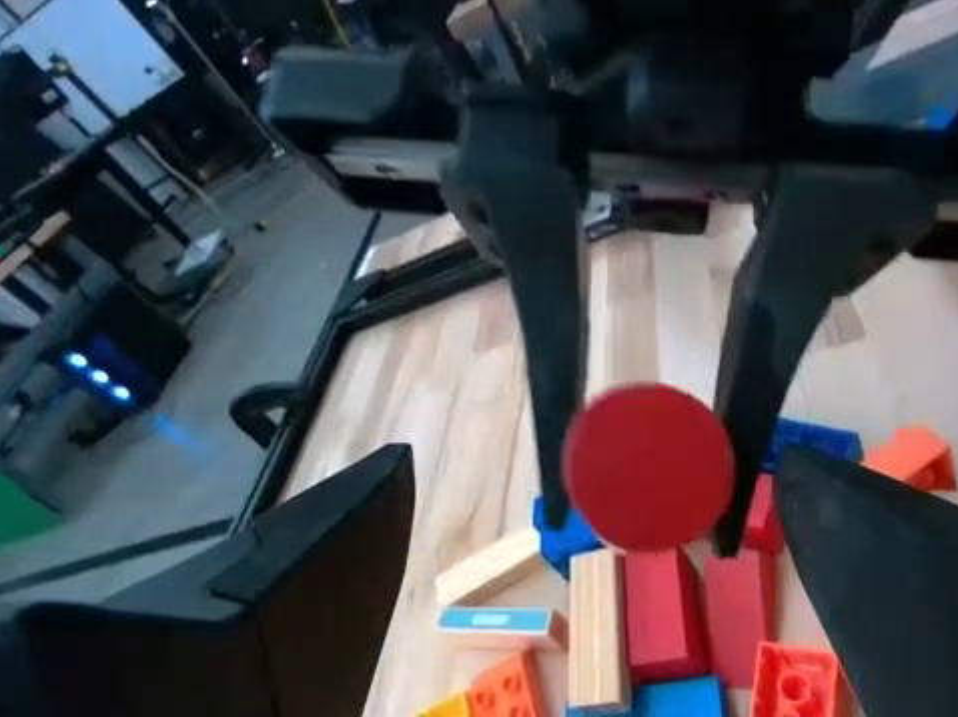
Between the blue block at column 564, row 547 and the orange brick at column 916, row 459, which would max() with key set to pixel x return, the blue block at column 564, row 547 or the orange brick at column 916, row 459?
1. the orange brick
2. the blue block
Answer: 1
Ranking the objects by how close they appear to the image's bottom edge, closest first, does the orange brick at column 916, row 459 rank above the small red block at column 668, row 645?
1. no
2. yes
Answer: 1
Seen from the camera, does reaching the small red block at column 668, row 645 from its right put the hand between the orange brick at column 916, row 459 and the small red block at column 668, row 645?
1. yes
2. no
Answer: 1
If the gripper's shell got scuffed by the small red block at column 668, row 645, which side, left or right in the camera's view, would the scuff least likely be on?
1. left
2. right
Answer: 1
